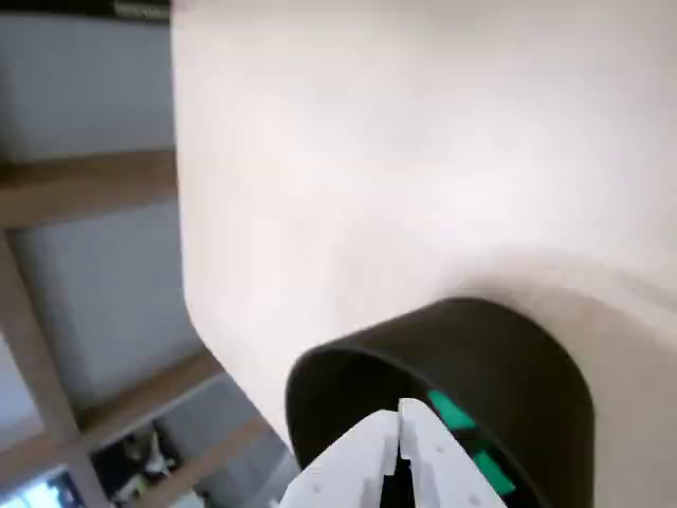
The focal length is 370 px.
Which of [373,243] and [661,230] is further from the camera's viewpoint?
[373,243]

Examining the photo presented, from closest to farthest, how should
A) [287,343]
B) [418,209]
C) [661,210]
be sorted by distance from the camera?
[661,210] < [418,209] < [287,343]

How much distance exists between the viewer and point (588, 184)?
0.506ft

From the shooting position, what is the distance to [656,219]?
143 mm

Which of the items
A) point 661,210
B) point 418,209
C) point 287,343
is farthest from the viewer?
point 287,343

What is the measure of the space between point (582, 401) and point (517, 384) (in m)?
0.046

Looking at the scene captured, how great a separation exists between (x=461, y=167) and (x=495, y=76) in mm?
41

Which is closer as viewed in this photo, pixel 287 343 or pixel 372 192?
pixel 372 192

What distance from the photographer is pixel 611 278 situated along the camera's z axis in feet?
0.520

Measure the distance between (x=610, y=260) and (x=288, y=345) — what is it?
23.4 centimetres

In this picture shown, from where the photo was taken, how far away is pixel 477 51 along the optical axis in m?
0.166

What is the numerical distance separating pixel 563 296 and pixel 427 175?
0.289 ft

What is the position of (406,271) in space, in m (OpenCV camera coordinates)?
(0.060, -0.004, 0.223)

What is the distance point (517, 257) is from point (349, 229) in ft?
0.327

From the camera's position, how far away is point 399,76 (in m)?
0.192

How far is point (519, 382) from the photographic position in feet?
0.472

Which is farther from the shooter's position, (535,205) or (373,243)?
(373,243)

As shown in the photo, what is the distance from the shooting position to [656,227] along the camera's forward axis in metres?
0.144

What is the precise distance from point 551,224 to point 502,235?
21mm

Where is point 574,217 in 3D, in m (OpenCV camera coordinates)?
(0.116, -0.026, 0.161)

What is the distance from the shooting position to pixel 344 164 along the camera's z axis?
0.752ft

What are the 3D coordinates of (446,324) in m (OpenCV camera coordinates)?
(0.062, 0.021, 0.165)

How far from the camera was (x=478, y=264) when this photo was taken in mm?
194
